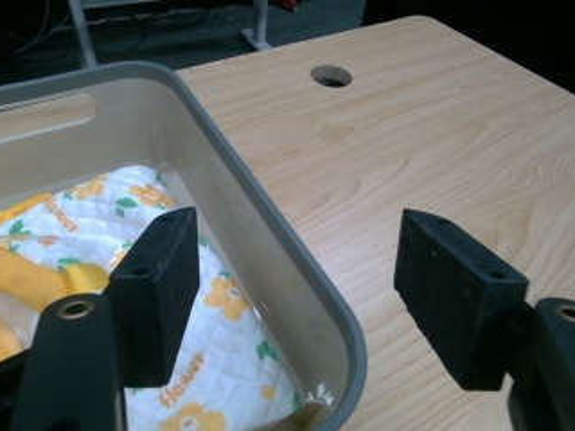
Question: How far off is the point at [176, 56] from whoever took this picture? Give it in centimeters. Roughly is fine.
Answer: Looks like 166 cm.

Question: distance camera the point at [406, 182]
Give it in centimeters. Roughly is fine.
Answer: Maybe 36 cm.

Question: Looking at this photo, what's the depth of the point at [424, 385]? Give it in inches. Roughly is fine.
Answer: About 9 in from the camera.

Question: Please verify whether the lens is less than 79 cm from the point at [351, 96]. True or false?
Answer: true

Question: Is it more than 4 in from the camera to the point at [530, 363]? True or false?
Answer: false

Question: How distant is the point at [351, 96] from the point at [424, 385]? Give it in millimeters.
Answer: Around 306 mm.

